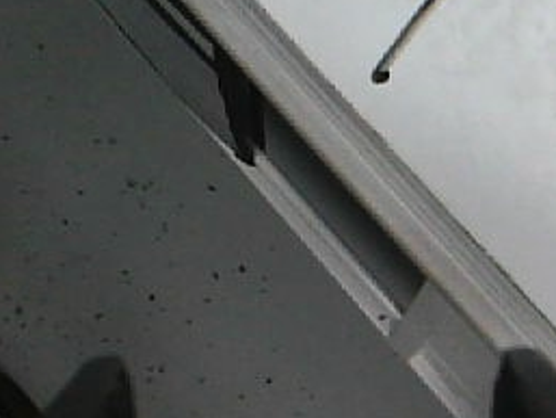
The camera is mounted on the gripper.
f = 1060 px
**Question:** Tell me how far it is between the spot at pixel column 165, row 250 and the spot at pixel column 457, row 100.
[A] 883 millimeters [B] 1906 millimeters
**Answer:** A

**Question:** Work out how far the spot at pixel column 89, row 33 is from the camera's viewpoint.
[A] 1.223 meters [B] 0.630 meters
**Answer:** A

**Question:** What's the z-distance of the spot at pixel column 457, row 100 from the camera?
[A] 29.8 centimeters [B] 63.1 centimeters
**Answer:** A

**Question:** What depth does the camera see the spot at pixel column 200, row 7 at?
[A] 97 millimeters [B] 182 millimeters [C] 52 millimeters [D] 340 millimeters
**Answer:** D

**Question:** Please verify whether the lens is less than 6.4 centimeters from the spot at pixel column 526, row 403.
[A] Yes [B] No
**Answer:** B

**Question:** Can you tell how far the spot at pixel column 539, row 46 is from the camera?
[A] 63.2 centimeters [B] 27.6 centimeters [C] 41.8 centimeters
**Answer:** B

